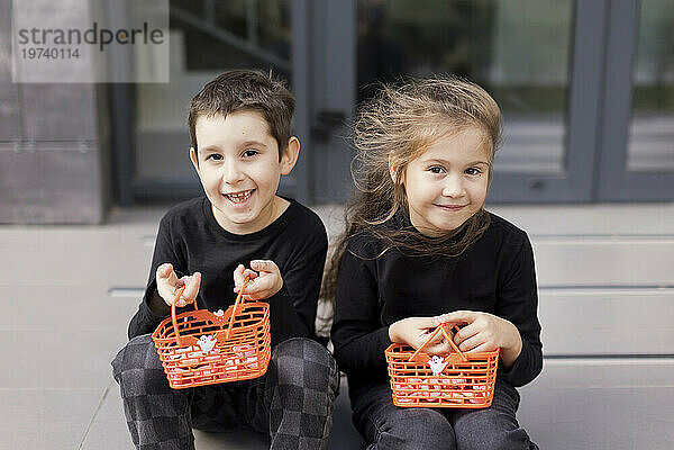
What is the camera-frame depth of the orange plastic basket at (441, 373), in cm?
157.3
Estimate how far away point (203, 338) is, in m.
1.501
